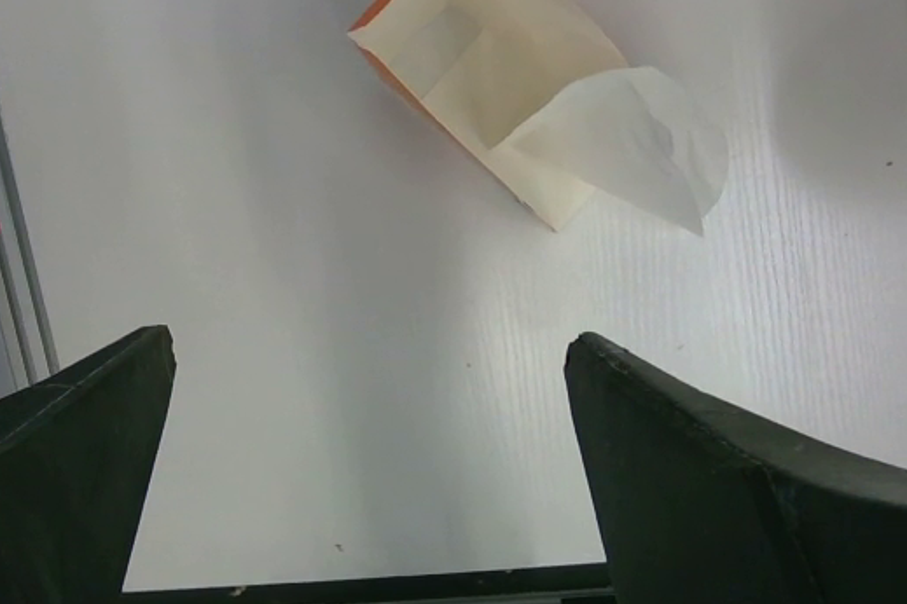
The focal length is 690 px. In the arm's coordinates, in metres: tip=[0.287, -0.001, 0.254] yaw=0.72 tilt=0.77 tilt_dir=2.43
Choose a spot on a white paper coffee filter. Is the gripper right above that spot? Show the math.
White paper coffee filter: at (631, 144)
Going straight down, the gripper lands at: (425, 250)
Error right in the picture ≈ 0.089 m
Error up in the picture ≈ 0.053 m
Picture right, in the arm's axes = (cos(yaw), sin(yaw)) = (cos(0.72), sin(0.72)) = (0.752, 0.659)
Picture up, in the arm's axes = (-sin(yaw), cos(yaw)) = (-0.659, 0.752)
Move = error right × picture right + error up × picture up = 0.089 × (0.752, 0.659) + 0.053 × (-0.659, 0.752) = (0.032, 0.099) m
Target = tip + move = (0.287, -0.001) + (0.032, 0.099) = (0.319, 0.098) m
Length of the move = √(0.032² + 0.099²) = 0.104 m
Lined up (within 0.02 m)? 0.104 ≥ 0.02, so no
